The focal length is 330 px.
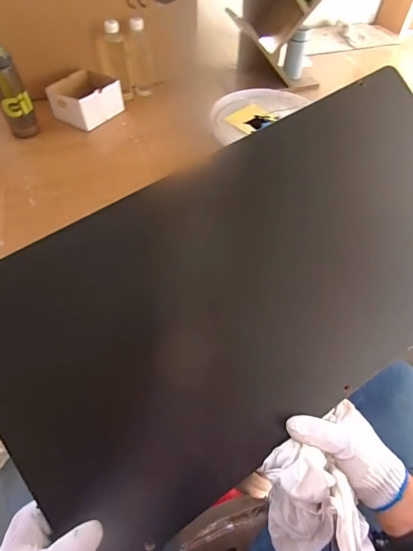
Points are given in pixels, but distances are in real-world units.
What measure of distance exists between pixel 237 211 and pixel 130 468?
0.491m

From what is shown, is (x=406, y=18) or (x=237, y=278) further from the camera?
(x=406, y=18)

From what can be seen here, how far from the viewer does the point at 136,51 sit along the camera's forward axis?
3.151 ft

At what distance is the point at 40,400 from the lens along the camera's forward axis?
0.471m

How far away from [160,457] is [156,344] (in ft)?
0.618

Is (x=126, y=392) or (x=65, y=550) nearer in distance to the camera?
(x=65, y=550)

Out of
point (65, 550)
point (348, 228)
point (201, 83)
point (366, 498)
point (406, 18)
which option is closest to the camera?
point (65, 550)

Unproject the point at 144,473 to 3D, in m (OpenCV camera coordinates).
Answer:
(-0.102, 0.327, 0.541)

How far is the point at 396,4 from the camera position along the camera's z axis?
55.19 inches

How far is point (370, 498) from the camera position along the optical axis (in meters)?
0.322

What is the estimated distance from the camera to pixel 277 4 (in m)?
0.912

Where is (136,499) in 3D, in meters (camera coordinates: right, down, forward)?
(-0.112, 0.357, 0.523)

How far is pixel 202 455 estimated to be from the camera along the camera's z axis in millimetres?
576

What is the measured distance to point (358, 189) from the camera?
0.577 meters

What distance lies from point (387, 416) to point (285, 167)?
45.2cm

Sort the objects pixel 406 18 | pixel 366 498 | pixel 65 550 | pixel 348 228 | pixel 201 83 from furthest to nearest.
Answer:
pixel 406 18 → pixel 201 83 → pixel 348 228 → pixel 366 498 → pixel 65 550

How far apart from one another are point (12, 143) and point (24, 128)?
0.051 m

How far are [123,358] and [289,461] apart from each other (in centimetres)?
34.0

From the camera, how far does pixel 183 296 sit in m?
0.624

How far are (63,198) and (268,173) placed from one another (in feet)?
1.521

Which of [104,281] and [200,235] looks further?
[200,235]

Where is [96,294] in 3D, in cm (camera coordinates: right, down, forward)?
(-17.9, 3.0, 53.1)

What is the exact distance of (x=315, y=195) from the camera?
2.016 ft
